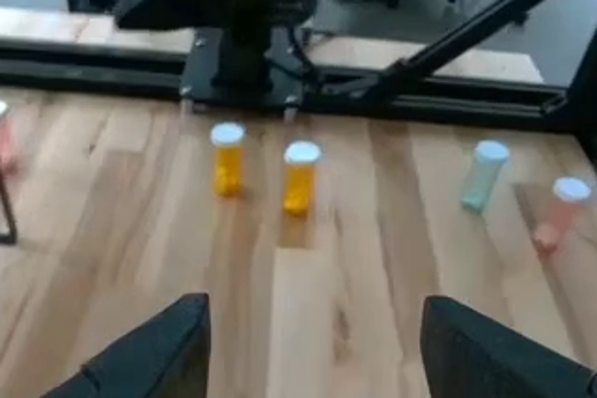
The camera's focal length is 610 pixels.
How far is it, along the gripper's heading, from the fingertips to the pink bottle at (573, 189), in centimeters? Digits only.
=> 36.9
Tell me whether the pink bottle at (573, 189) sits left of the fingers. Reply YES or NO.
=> NO.
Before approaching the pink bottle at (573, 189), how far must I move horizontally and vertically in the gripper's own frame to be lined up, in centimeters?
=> 23.2 right, then 8.7 down
